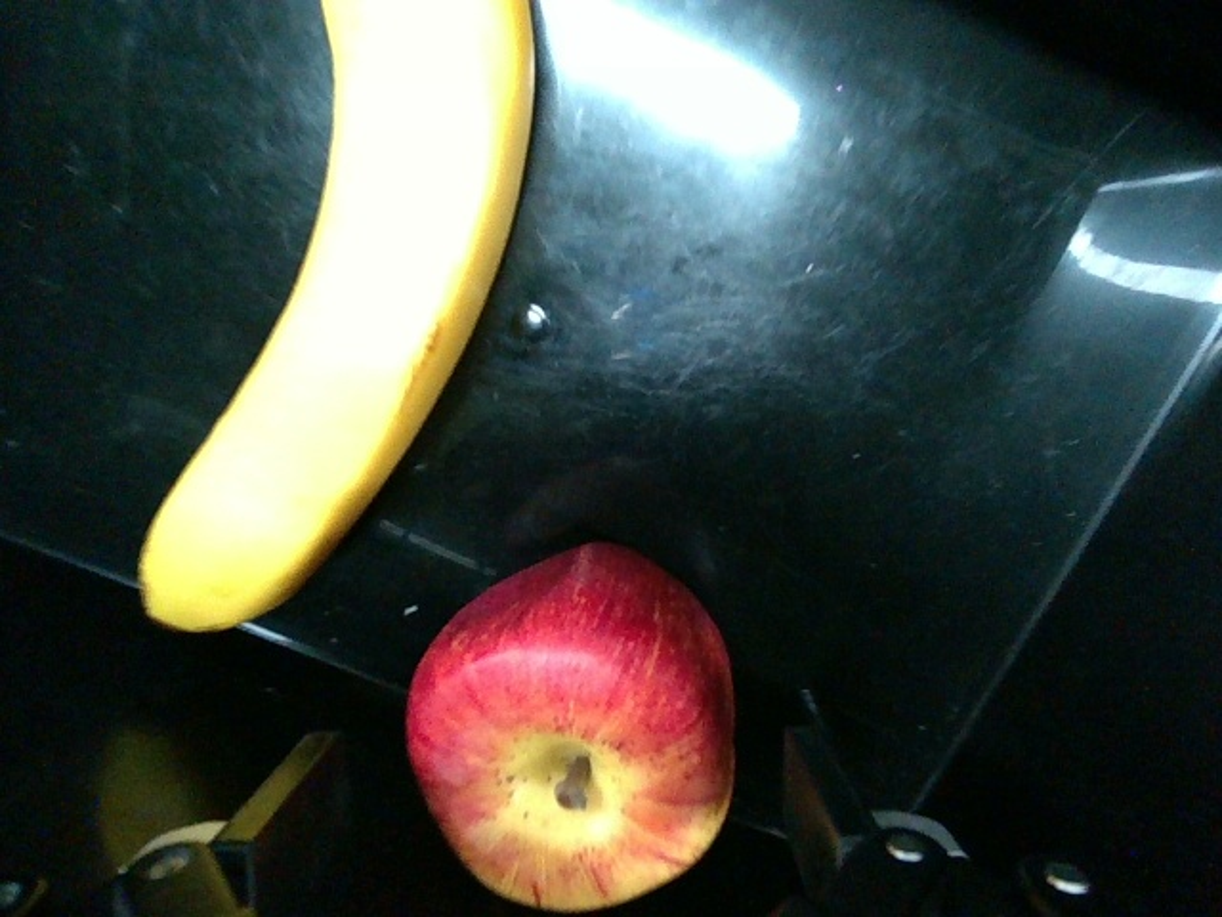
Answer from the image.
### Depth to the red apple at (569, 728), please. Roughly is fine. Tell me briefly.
The camera sees the red apple at (569, 728) at a depth of 14 centimetres.

